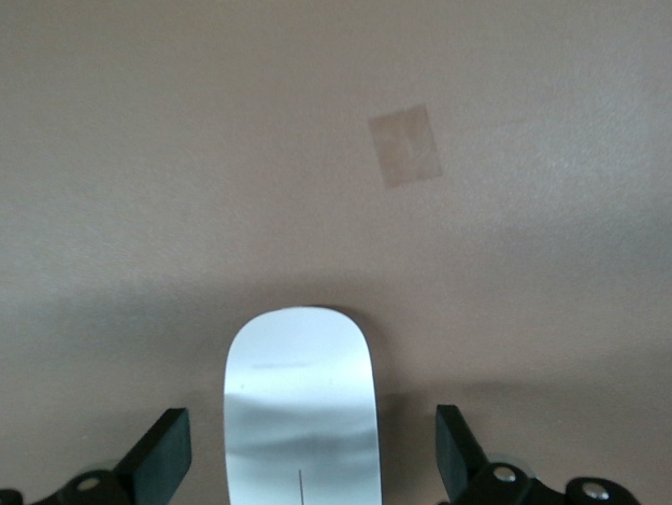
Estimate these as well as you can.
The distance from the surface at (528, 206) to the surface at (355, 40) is 0.09 metres.
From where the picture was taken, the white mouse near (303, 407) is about 0.15 metres away.
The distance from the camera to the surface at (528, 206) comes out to 0.16 metres.
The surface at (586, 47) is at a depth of 0.15 metres.
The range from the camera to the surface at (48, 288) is 0.17 metres.
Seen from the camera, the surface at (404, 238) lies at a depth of 0.16 metres.
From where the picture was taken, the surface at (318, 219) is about 0.16 metres away.
